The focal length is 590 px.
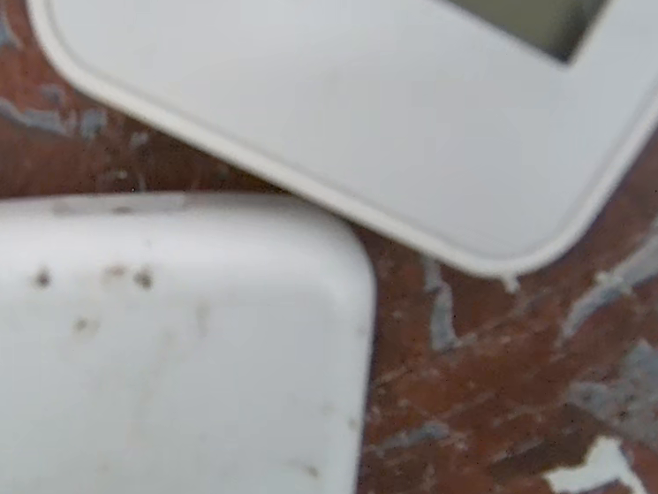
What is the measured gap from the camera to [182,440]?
0.061m

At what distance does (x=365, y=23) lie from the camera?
0.054 metres

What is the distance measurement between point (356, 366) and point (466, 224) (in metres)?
0.017

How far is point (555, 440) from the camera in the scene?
3.71 inches

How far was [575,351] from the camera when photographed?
0.090m

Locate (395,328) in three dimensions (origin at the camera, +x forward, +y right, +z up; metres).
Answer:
(0.083, 0.008, -0.010)

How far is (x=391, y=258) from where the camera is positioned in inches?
3.15

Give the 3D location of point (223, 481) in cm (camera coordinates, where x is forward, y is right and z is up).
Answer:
(6.3, -1.2, -2.4)

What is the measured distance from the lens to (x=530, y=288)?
86 mm

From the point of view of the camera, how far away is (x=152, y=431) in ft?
0.195

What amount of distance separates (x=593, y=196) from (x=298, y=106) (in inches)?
1.11

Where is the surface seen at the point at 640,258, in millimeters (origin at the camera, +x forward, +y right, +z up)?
(88, 36, -2)

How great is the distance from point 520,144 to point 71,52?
40 mm

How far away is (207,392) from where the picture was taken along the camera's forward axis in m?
0.060

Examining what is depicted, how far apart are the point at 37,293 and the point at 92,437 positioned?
0.052 feet

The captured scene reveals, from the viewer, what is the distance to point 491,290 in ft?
0.278
